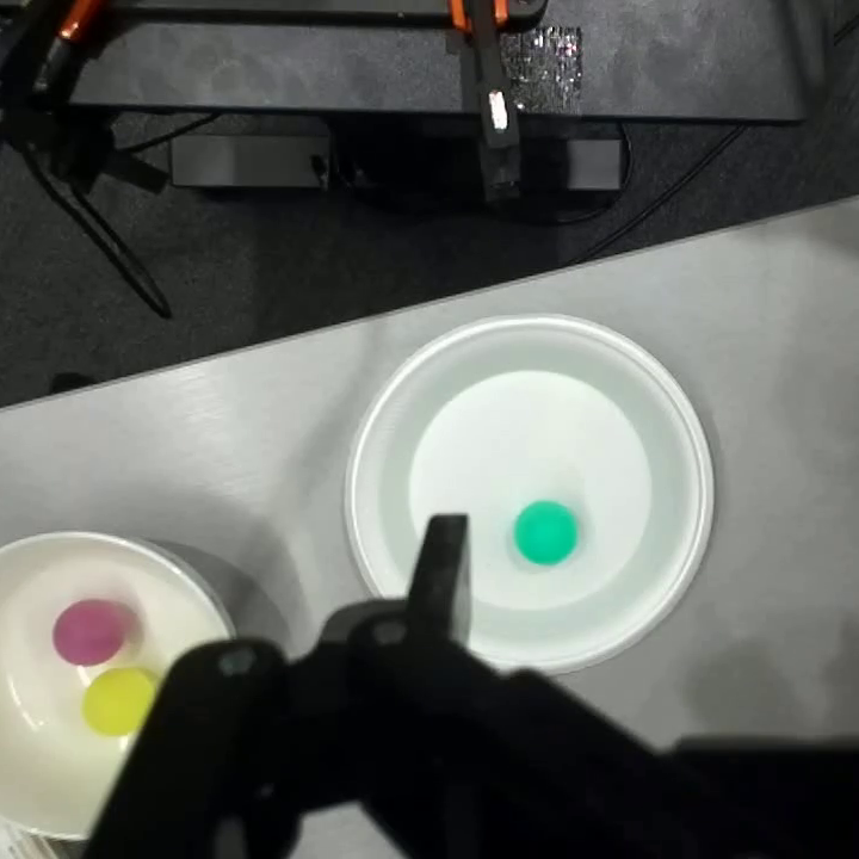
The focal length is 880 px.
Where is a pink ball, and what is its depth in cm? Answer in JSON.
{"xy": [96, 622], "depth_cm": 52.0}
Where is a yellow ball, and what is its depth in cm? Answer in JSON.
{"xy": [117, 696], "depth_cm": 52.5}
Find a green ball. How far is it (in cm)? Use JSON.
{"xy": [547, 520], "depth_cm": 52.5}
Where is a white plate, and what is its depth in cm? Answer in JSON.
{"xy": [531, 413], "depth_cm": 55.0}
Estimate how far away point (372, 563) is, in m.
0.538
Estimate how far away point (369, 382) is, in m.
0.548
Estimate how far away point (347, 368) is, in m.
0.547
